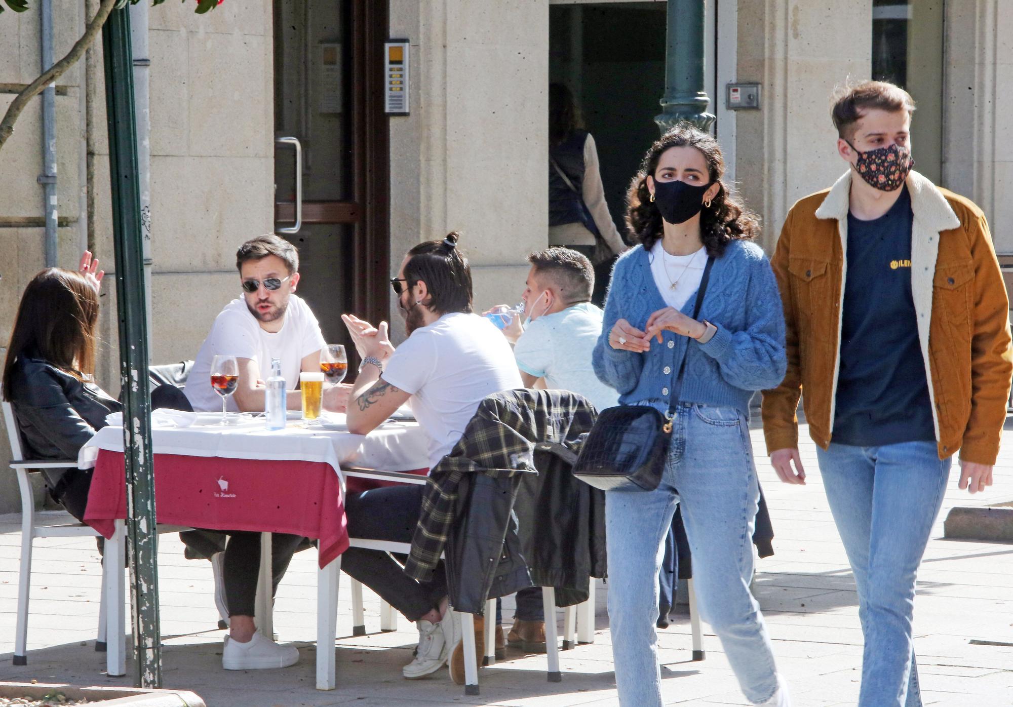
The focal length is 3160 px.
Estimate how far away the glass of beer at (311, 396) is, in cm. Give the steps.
Edge pixels: (311, 372), (311, 420)
Actual span ≈ 17.5 cm
Span in pixels = 420 - 372 = 48 px
Distance from the camera = focal length * actual span / span in pixels = 3160 * 17.5 / 48 = 1152.1 cm
